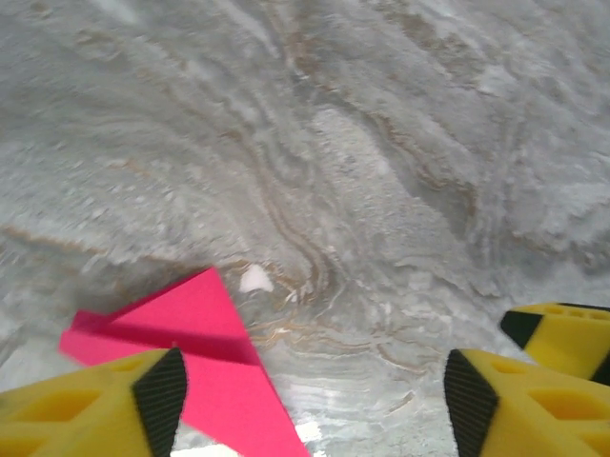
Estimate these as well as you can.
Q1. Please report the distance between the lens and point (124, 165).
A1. 206 mm

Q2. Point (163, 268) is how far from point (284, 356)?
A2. 94 mm

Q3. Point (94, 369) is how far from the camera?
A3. 77 mm

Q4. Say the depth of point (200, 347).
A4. 206 mm

